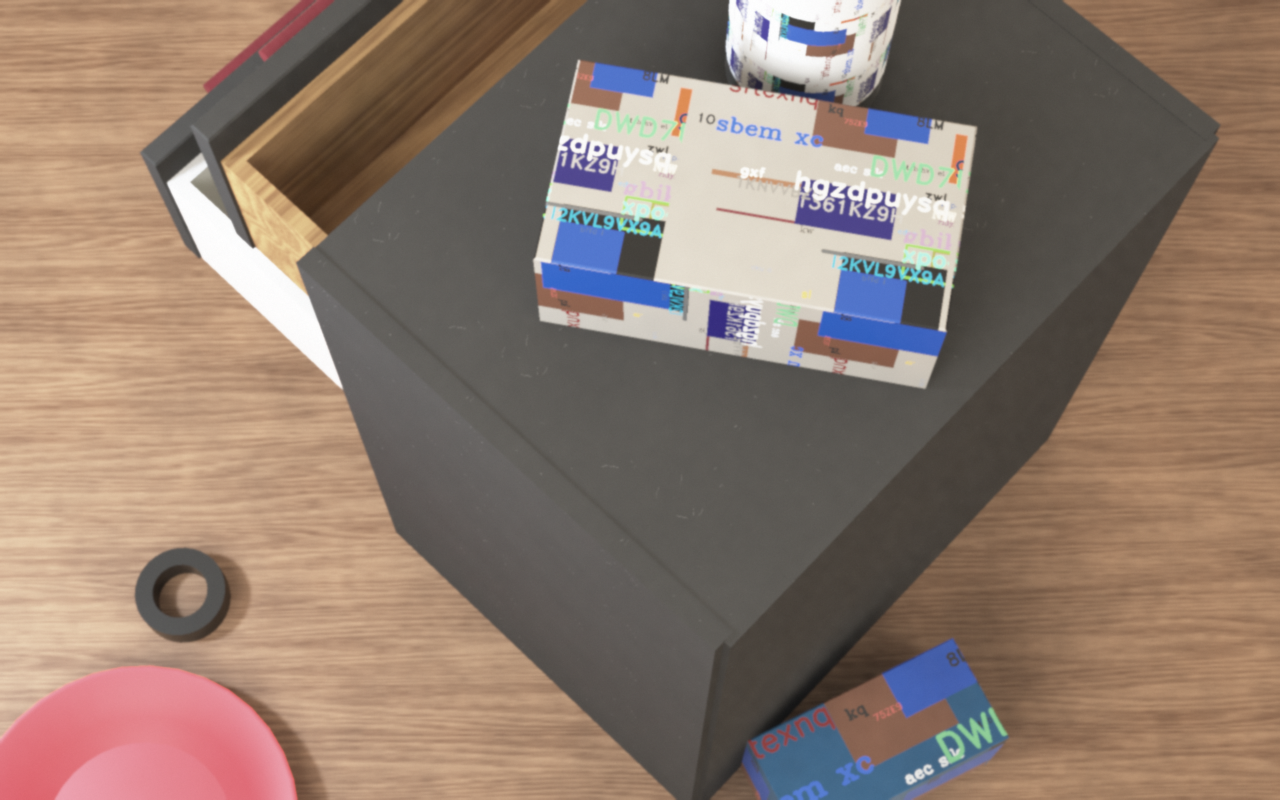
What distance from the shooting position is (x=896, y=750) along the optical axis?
1134 mm

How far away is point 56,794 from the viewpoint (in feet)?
3.945

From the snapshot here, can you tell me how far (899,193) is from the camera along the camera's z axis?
82.7 cm

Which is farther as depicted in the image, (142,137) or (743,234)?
(142,137)

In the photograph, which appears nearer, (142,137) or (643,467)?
(643,467)

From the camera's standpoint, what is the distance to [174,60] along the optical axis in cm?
137.1

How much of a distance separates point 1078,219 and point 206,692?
1.933 feet

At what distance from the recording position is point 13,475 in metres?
1.273

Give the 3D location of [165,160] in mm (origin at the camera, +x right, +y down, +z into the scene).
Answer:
(-240, -121, 1063)

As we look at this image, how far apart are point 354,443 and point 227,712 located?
7.15 inches

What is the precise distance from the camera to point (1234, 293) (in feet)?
4.319

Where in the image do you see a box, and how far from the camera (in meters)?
(754, 223), 0.823 meters

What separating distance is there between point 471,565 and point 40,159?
17.13 inches

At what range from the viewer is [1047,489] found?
1272 millimetres

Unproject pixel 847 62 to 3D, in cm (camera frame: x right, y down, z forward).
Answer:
(8.4, -13.7, 85.2)

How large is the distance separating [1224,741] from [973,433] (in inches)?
14.43

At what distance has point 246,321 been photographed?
1.308m

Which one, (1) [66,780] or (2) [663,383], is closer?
(2) [663,383]
